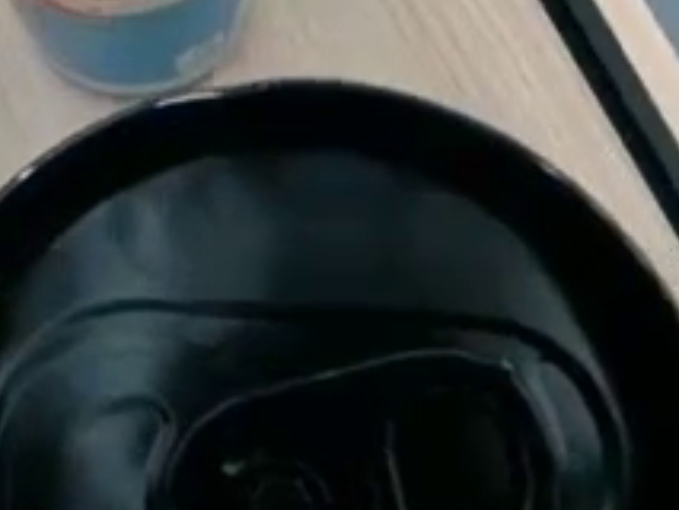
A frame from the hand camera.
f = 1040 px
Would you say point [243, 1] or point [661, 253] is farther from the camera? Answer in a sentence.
Given point [243, 1] and point [661, 253], the farther one from the lens is point [661, 253].
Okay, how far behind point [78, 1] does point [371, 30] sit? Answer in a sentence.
The depth of point [371, 30] minus the depth of point [78, 1] comes out to 3.2 inches.
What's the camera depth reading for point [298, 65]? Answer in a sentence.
The camera is separated from point [298, 65] by 9.2 inches.
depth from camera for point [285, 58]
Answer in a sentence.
Looking through the camera, point [285, 58] is about 9.2 inches away.
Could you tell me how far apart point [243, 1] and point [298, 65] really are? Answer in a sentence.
The distance of point [243, 1] from point [298, 65] is about 1.3 inches.
